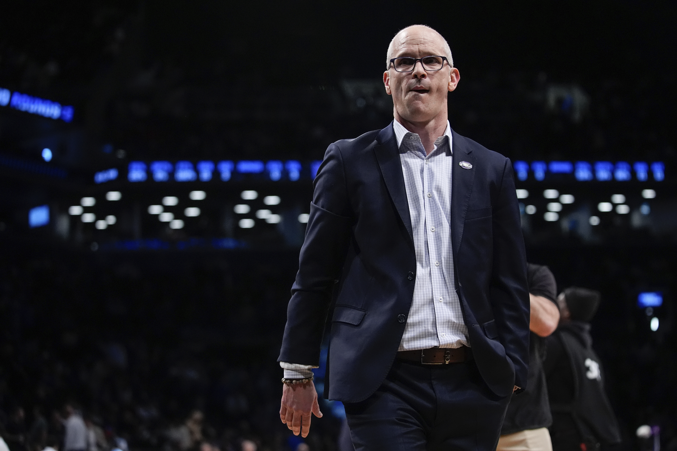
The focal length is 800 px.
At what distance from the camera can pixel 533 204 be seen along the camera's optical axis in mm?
25812

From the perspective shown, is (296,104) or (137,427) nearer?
(137,427)

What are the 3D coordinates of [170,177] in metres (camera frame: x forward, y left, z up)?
(23.72, 4.99, 1.43)

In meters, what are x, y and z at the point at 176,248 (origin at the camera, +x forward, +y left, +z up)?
(24.06, 4.88, -0.71)

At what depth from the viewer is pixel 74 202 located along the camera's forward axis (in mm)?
24906

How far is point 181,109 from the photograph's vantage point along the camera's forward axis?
27.0 metres

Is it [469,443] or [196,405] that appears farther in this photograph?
[196,405]

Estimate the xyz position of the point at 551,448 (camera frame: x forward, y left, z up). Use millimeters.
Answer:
(4469, -1195, -1248)

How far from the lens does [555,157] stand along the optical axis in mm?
24250

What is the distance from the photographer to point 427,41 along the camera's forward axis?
105 inches

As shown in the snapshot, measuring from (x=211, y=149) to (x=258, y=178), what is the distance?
1.72 meters

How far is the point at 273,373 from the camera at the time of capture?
19.5 metres

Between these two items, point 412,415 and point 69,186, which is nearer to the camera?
point 412,415

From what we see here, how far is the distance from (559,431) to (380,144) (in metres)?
2.94

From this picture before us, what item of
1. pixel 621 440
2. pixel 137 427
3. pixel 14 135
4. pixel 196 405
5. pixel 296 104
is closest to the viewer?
pixel 621 440

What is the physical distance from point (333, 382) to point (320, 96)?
83.5ft

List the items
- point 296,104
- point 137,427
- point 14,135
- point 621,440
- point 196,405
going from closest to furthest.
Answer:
point 621,440, point 137,427, point 196,405, point 14,135, point 296,104

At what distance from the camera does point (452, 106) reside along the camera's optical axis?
89.2 ft

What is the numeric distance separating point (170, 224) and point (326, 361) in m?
23.5

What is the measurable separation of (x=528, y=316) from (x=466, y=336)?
254 millimetres

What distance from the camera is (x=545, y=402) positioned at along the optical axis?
13.3 ft

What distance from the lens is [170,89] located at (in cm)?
2725

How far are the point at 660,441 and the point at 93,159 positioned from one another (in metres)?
17.2
